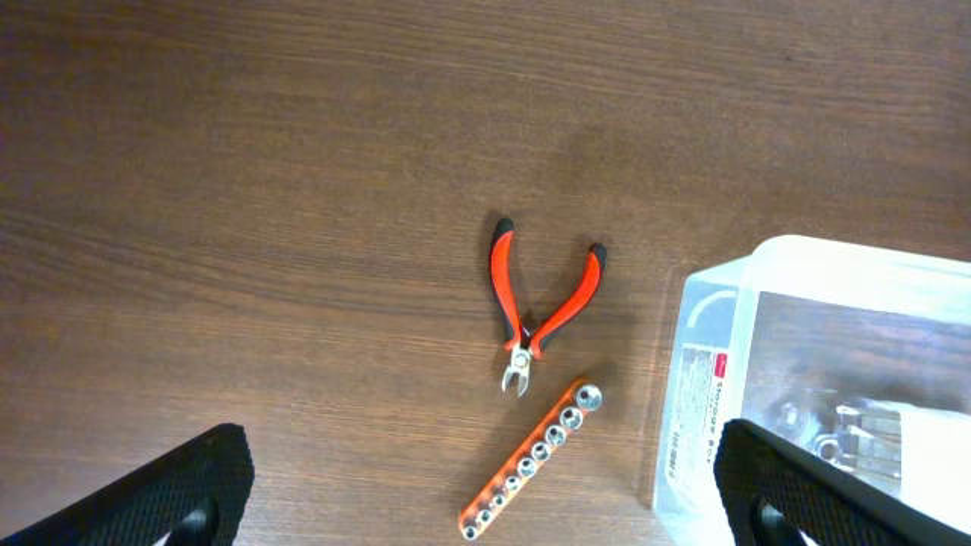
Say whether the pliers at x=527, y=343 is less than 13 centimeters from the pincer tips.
No

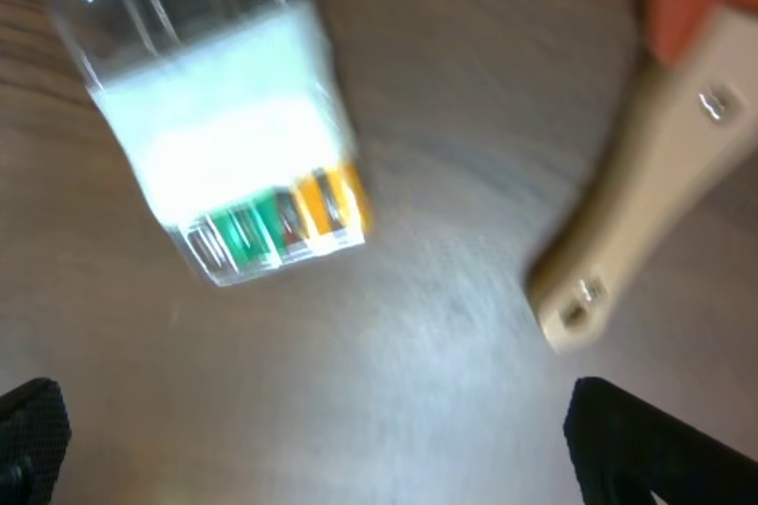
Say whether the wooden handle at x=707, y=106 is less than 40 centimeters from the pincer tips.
Yes

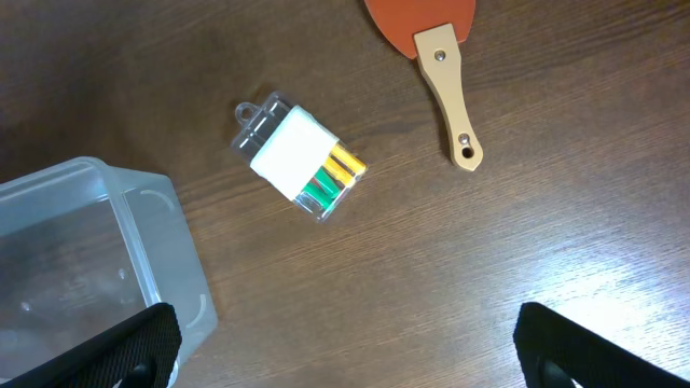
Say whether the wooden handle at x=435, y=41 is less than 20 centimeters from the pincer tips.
No

